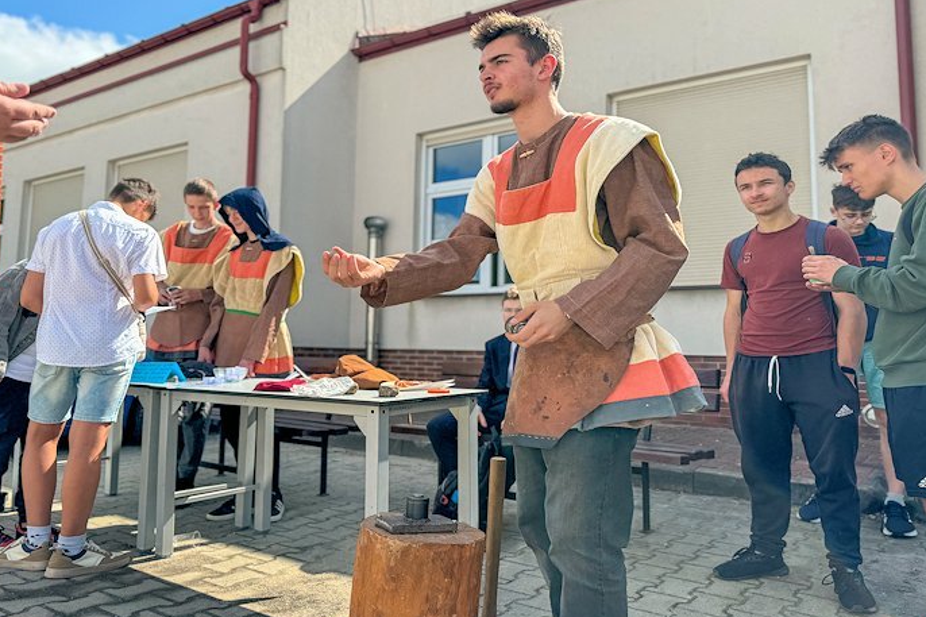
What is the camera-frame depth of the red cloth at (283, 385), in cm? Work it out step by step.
Opposite edges: (253, 388), (305, 383)
Physical size across the view ≈ 27.1 cm
Apparent size = sqrt((305 - 253)^2 + (388 - 383)^2) = 52 px
Focal length ≈ 760 px
Distance from the camera = focal length * physical size / apparent size = 760 * 27.1 / 52 = 396.1 cm
